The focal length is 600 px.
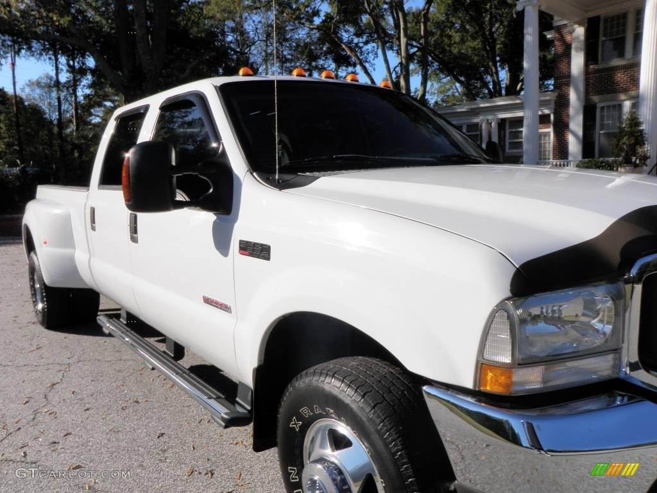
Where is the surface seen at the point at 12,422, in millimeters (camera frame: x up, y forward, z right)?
(-1068, 3637, -1916)

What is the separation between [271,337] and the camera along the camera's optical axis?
2.43 m

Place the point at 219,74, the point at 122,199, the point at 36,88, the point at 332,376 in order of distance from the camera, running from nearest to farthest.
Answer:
the point at 332,376 → the point at 122,199 → the point at 219,74 → the point at 36,88

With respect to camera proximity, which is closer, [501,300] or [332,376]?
[501,300]

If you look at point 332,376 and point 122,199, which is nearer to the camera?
point 332,376

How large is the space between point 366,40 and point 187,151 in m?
21.2

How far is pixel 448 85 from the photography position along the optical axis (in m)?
44.2

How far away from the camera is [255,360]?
96.1 inches

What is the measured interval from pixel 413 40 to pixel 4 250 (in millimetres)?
20556

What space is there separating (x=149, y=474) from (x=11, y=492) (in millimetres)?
629

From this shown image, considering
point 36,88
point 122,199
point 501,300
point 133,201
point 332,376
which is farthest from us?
point 36,88

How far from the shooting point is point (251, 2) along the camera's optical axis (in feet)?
60.1

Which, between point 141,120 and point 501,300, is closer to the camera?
point 501,300

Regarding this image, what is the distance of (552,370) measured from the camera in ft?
5.22

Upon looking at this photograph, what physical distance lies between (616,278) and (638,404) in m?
0.33

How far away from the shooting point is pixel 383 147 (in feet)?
10.3

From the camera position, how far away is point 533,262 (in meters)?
1.57

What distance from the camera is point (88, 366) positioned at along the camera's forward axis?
4.63 metres

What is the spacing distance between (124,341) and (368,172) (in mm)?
2192

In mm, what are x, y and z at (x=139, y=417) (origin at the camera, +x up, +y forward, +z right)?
(-1040, 3648, -1149)

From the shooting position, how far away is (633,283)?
1.61 m

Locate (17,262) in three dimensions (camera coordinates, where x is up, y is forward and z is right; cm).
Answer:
(-27, 1040, -539)

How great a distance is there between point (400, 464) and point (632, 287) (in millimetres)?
805
